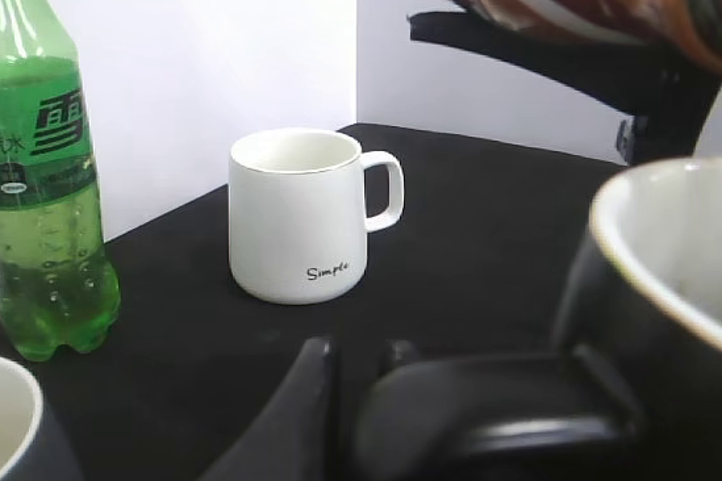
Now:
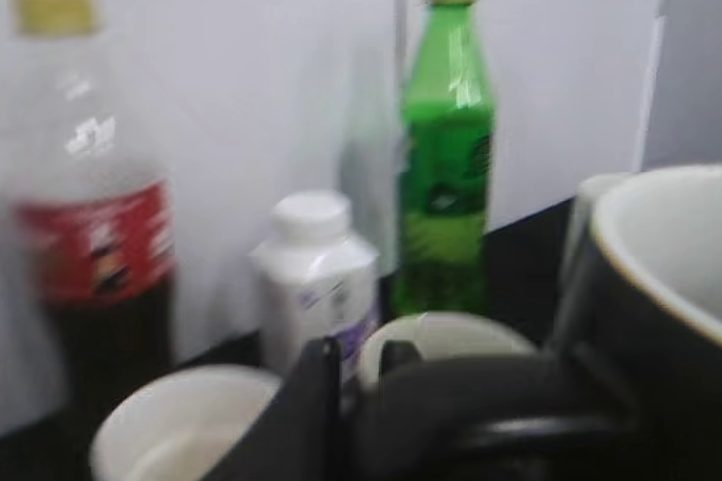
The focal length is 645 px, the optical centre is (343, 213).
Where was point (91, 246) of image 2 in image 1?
out of view
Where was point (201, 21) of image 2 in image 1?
out of view
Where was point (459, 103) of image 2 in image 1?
[8, 54]
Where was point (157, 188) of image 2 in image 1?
out of view
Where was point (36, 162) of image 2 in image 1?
out of view
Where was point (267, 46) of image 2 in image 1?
out of view
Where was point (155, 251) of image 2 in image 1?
out of view
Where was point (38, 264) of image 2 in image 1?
out of view
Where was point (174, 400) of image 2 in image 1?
out of view
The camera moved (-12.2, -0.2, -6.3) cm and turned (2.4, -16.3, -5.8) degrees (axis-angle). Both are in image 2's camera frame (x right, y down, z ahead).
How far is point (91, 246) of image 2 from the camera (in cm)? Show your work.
In image 1: out of view, so can't triangulate
Depth ≈ 26.4 cm
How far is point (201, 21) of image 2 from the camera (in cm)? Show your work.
In image 1: out of view, so can't triangulate
Depth ≈ 36.9 cm
